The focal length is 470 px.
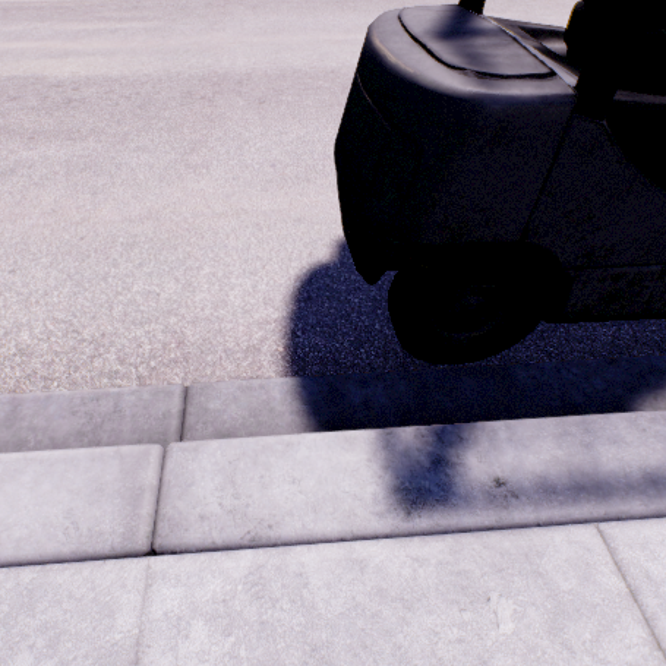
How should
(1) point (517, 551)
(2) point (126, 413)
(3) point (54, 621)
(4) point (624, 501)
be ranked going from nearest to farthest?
(3) point (54, 621) < (1) point (517, 551) < (4) point (624, 501) < (2) point (126, 413)

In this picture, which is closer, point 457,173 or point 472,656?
point 472,656

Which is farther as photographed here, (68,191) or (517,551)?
(68,191)

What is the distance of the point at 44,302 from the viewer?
225 centimetres

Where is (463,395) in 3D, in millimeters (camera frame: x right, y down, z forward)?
(509, 243, 1955)

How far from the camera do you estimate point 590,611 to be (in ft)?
4.24

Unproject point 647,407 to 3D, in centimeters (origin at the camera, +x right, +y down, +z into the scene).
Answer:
(121, 28, 198)

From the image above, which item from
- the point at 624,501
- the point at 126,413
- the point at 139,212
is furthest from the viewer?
the point at 139,212

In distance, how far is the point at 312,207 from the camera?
2.97 m

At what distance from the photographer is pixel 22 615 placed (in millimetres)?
1154

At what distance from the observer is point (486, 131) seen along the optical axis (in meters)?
1.36

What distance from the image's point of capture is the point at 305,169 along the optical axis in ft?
10.8

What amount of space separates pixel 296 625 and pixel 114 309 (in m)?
1.67

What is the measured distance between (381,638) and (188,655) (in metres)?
0.46

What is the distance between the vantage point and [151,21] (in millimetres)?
5961

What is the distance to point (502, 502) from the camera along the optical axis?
1.44 meters

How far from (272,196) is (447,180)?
1.78m

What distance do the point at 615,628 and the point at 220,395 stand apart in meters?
1.37

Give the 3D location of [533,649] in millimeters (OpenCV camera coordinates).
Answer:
(468, 747, 1225)

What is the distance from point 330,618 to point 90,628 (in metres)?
0.59

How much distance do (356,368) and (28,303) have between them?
1675mm

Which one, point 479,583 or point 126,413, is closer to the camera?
point 479,583

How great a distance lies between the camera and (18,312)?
219 centimetres
